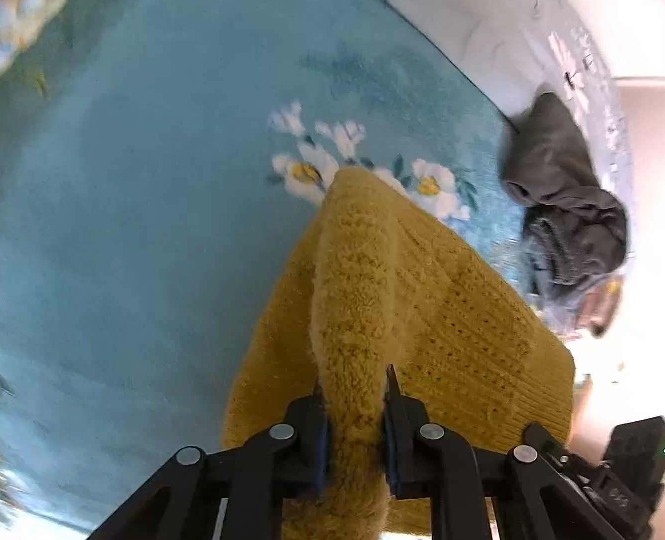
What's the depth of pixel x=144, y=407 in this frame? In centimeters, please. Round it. 20
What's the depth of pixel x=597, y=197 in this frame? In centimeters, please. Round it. 29
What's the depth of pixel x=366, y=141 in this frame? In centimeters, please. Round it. 25
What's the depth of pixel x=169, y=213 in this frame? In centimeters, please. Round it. 19
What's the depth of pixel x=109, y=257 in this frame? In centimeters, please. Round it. 18
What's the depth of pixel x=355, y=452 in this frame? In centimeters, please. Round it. 8
